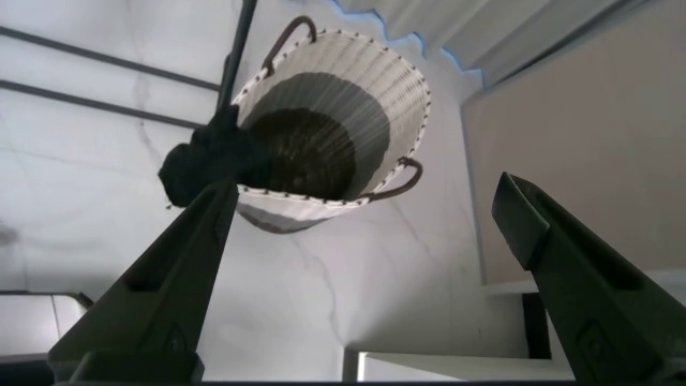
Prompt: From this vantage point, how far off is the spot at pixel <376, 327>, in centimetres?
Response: 103.7 cm

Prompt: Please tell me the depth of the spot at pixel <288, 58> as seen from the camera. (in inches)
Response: 25.5 in

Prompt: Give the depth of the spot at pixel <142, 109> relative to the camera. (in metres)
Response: 0.928 m

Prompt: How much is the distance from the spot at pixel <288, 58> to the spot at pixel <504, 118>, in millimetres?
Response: 959 mm

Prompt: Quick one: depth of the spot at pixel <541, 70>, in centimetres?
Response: 118.9 cm

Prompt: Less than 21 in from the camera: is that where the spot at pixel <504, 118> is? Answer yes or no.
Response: no

